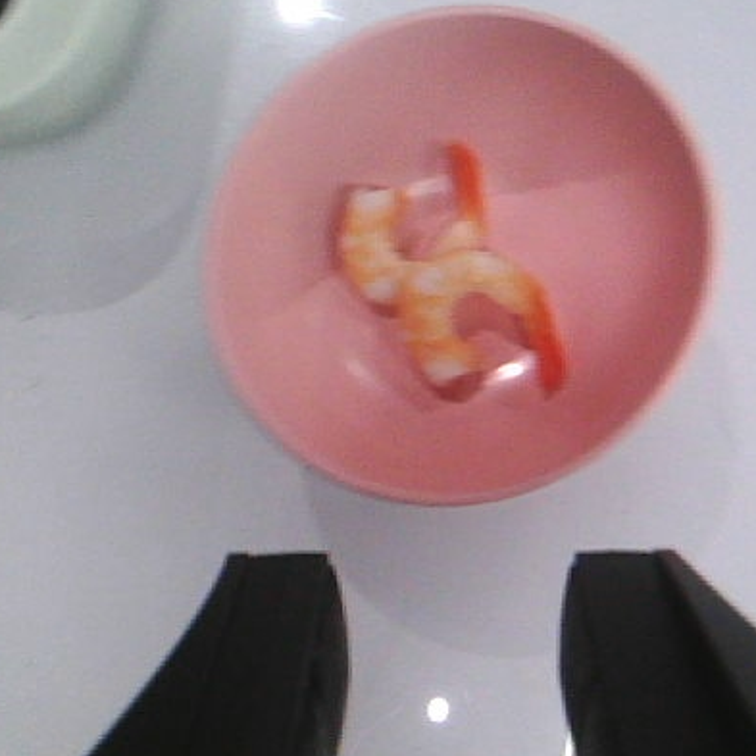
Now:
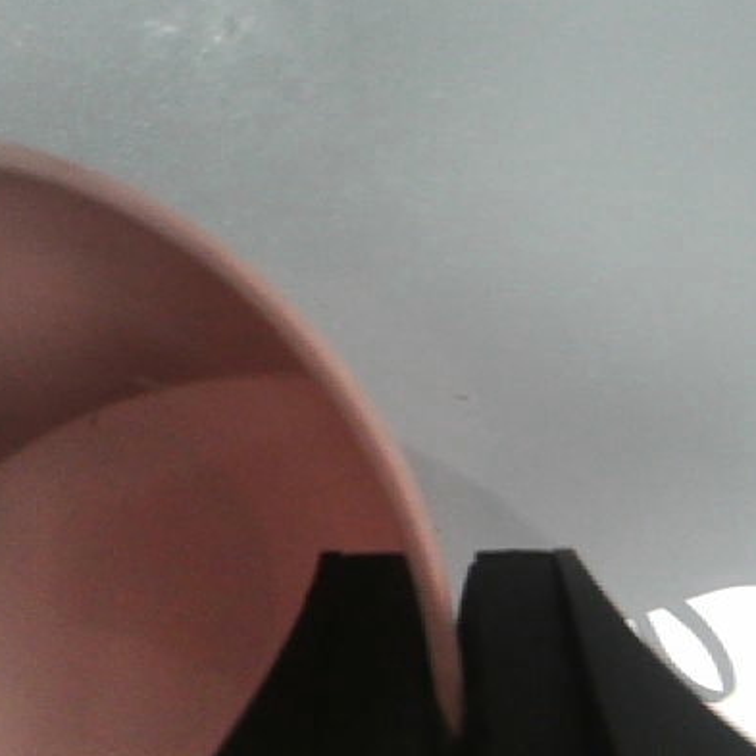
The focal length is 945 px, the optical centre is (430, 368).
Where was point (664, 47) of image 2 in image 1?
out of view
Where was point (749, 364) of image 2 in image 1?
out of view
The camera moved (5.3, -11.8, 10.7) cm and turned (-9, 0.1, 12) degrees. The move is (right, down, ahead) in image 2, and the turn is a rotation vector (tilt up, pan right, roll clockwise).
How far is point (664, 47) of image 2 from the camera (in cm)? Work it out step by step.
In image 1: out of view, so can't triangulate
Estimated depth ≈ 19.2 cm
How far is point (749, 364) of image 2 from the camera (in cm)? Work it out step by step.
In image 1: out of view, so can't triangulate
Estimated depth ≈ 18.9 cm
